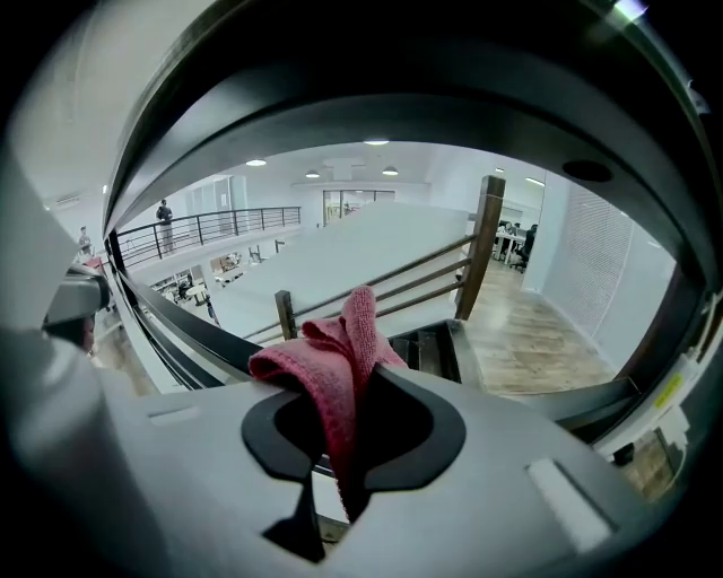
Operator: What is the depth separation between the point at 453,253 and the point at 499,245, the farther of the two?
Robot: 2.06 metres
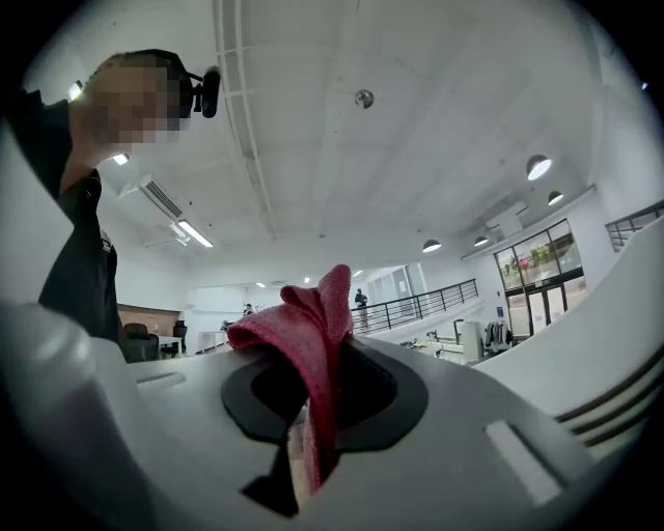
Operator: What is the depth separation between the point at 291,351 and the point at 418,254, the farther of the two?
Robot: 4.47 metres
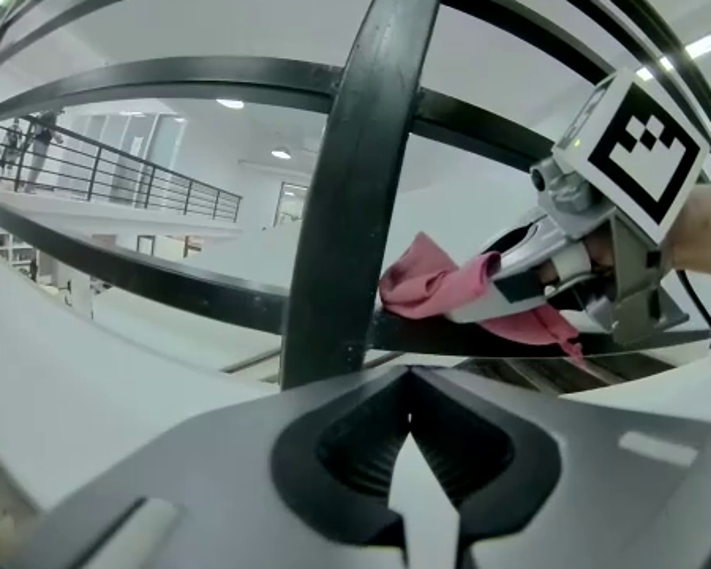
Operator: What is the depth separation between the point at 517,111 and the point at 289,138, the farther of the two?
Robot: 3.32 metres
